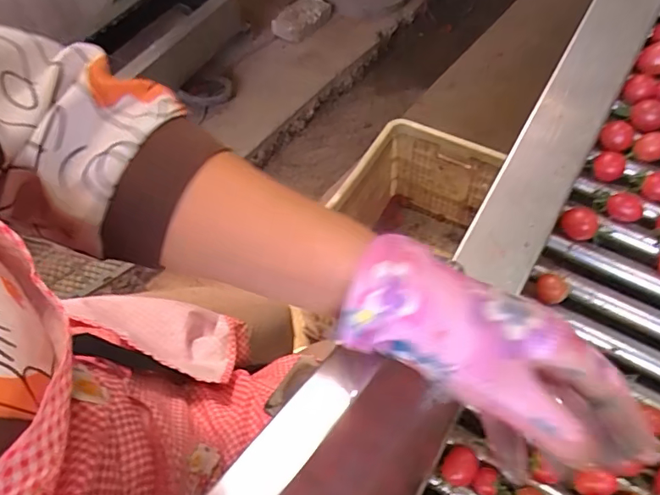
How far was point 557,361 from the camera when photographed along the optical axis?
225mm

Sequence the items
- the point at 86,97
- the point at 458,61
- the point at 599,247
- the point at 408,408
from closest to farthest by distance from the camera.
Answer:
1. the point at 86,97
2. the point at 408,408
3. the point at 599,247
4. the point at 458,61

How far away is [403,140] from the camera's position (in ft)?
3.848

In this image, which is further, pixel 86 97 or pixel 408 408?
pixel 408 408

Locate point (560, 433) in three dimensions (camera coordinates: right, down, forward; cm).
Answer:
(10.3, 8.3, 21.0)

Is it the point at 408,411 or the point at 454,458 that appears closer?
the point at 408,411

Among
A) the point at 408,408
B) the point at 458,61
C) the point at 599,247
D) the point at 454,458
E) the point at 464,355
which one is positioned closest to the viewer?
the point at 464,355

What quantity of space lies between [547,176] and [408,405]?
0.750 feet

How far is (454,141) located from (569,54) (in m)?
0.706

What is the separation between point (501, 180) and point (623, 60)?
151 mm

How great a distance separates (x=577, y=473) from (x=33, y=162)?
0.392 m

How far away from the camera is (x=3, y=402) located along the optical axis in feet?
0.619

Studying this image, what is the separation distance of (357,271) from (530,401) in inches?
3.79

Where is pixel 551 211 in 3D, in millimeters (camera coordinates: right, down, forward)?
(182, -30, 386)

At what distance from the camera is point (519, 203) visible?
396mm

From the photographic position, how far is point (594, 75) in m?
0.398

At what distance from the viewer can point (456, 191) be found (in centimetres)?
118.6

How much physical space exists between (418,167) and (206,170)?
0.997m

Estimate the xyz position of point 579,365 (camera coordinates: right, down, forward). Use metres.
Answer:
(0.121, 0.057, 0.227)

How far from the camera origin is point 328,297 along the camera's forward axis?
0.250 metres

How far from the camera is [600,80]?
0.396 metres

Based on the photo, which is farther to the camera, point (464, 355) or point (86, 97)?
point (86, 97)

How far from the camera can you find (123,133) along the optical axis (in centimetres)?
26.8
